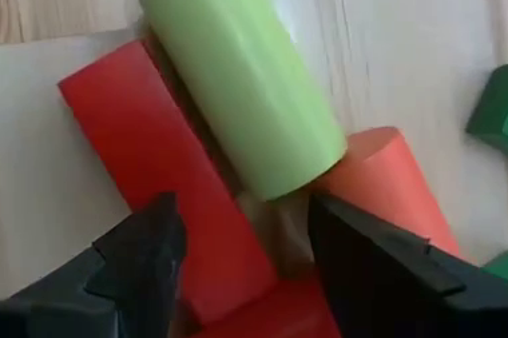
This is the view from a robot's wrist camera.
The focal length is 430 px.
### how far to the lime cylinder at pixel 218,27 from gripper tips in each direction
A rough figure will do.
1 centimeter left; 4 centimeters up; 1 centimeter forward

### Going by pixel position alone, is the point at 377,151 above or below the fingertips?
above

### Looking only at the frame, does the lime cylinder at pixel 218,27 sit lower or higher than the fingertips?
higher

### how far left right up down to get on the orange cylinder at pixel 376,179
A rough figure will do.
3 centimeters right; 1 centimeter up

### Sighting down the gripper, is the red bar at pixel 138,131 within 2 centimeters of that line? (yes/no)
no

